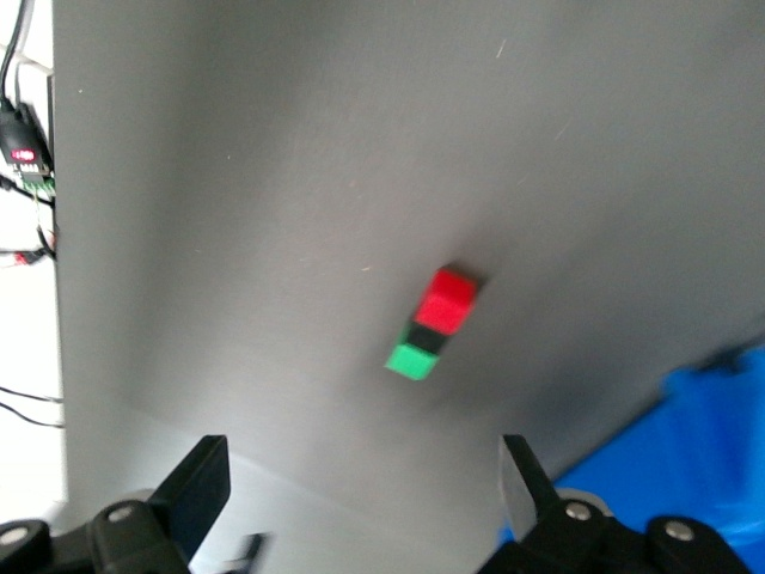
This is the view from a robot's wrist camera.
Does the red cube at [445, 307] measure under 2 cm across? no
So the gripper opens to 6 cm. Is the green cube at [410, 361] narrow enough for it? yes
